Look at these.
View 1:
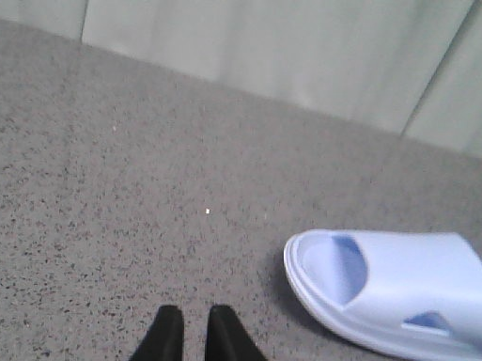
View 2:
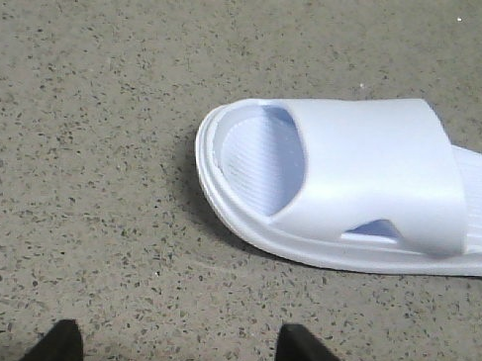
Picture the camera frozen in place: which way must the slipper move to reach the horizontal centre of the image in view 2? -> left
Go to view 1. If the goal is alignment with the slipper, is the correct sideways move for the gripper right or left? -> right
